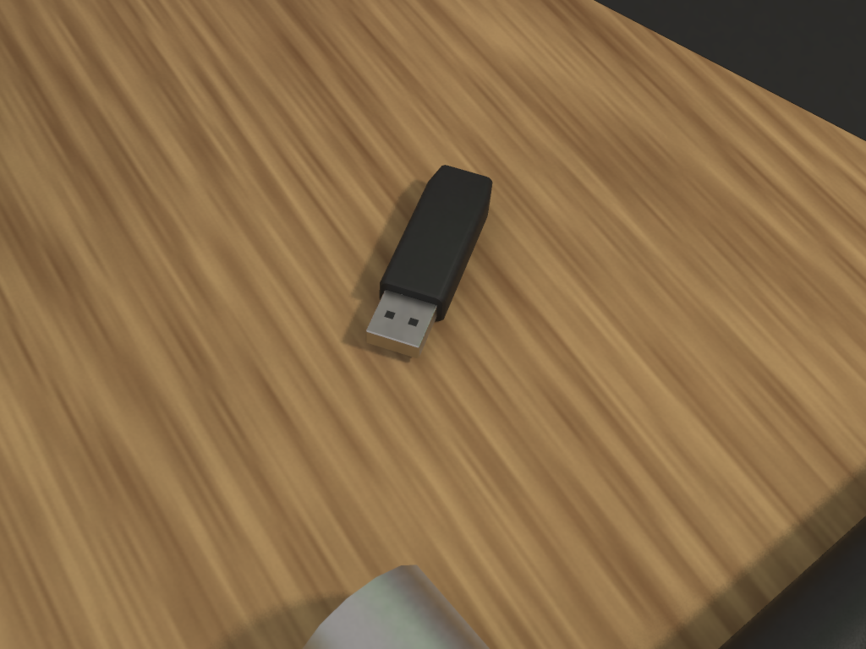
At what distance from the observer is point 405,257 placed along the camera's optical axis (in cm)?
25.8

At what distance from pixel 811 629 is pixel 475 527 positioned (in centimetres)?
6.5

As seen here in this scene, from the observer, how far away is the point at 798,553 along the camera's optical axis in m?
0.231

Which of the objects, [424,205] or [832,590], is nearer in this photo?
[832,590]

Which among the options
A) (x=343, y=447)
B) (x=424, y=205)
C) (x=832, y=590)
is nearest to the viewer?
(x=832, y=590)

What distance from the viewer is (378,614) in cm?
19.1

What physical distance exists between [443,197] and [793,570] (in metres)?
0.109

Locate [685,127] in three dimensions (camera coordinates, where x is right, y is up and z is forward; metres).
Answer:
(0.064, 0.050, 0.299)

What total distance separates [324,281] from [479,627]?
86mm

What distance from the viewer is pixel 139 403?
0.244 meters

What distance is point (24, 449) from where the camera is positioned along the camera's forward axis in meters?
0.236

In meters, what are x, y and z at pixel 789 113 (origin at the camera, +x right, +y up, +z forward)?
(0.091, 0.054, 0.304)

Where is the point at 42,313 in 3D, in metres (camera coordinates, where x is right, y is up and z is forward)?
(-0.084, 0.002, 0.256)

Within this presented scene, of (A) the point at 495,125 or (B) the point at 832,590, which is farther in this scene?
(A) the point at 495,125

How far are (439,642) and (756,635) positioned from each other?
0.176 ft

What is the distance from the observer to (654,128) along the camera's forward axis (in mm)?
298

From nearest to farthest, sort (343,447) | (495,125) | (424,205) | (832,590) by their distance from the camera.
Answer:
(832,590) → (343,447) → (424,205) → (495,125)

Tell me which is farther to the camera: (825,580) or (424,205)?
(424,205)

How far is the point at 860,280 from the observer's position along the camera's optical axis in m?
0.272

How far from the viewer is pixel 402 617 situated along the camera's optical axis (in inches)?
7.54

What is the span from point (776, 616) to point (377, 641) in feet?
0.222

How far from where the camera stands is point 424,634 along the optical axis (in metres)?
0.190

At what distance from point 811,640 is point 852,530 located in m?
0.030
